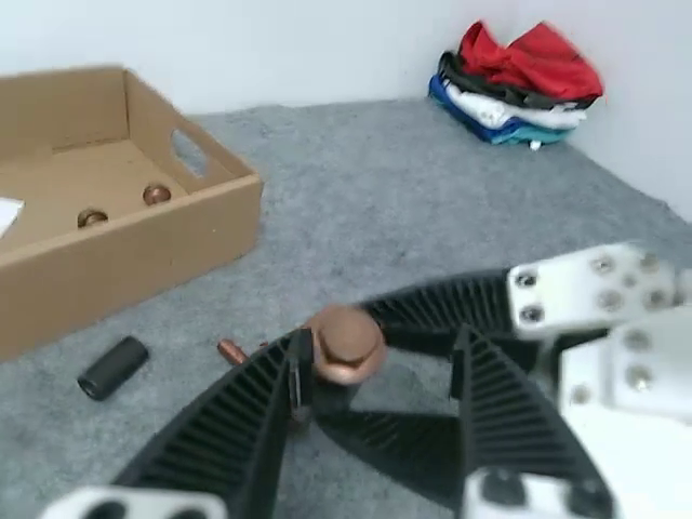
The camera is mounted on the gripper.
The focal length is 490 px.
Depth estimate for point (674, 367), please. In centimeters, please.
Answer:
Roughly 10.2 cm from the viewpoint.
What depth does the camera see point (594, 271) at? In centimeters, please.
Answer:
Roughly 12.5 cm from the viewpoint.
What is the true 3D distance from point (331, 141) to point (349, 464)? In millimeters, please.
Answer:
About 365 mm.
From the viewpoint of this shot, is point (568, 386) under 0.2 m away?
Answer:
Yes
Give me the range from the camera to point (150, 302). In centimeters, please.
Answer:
Approximately 32.0 cm.
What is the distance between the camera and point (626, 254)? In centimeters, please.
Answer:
It's 12.2 cm away.
